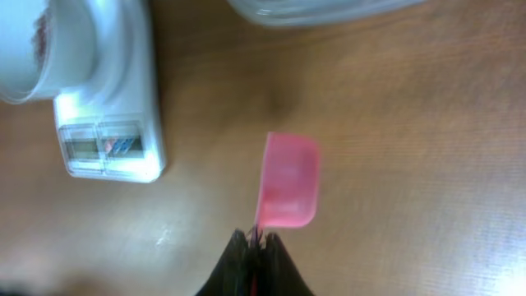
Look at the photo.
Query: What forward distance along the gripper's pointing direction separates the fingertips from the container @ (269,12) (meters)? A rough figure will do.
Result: 0.08 m
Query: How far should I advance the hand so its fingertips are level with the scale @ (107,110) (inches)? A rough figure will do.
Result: 8 in
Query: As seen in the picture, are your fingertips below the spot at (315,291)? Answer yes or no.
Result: no
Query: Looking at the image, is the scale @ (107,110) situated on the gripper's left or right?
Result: left
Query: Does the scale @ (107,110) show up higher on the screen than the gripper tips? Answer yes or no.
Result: yes
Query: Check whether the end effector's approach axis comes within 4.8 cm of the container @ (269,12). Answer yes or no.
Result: no
